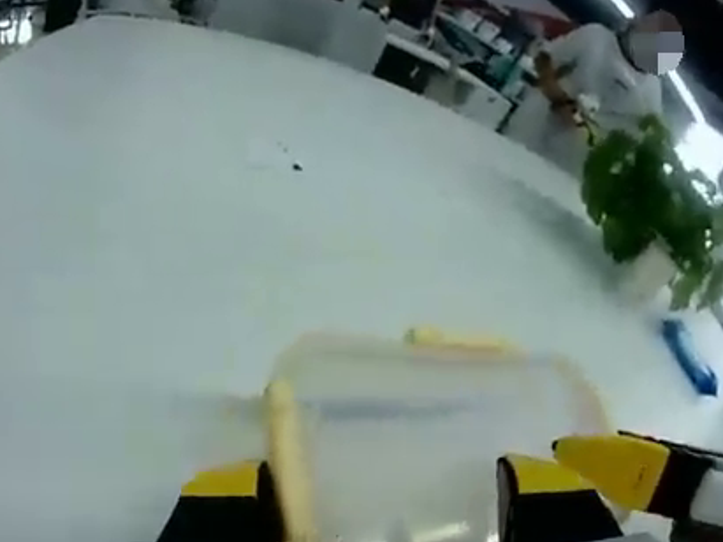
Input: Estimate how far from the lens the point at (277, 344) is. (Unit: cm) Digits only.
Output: 20.5
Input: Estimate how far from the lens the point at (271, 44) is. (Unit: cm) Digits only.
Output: 75.0
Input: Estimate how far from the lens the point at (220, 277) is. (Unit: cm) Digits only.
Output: 22.1
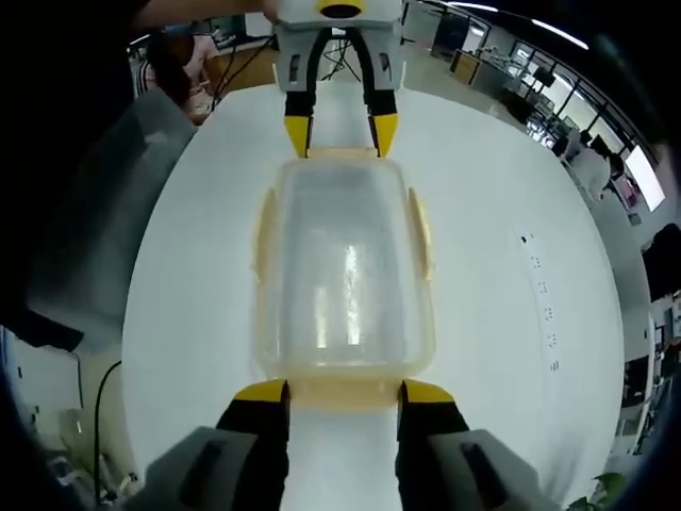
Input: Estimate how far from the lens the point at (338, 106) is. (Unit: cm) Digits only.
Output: 36.1
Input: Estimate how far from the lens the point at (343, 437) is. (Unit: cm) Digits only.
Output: 16.8
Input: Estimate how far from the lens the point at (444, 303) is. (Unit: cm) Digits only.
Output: 22.4
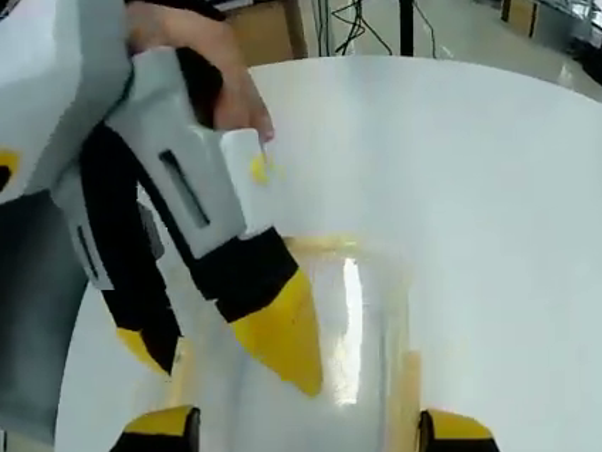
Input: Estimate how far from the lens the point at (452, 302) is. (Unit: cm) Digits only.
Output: 19.5
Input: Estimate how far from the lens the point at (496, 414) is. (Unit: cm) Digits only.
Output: 13.9
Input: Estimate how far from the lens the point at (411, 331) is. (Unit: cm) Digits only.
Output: 18.8
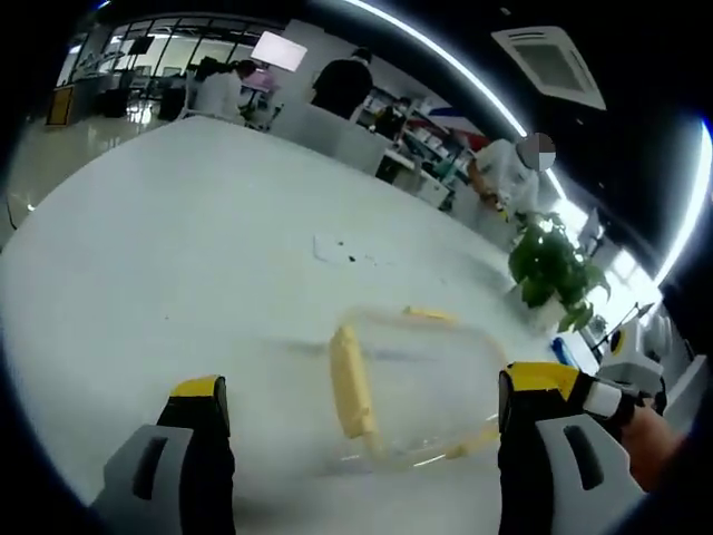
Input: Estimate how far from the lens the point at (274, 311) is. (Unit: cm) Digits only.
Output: 19.9
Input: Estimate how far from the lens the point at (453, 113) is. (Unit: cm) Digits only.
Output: 429.7
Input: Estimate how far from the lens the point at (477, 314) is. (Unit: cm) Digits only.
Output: 40.6
